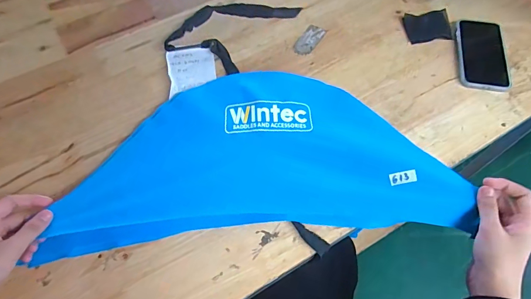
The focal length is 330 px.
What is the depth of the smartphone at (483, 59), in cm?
55.4
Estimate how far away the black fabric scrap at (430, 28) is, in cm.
58.7
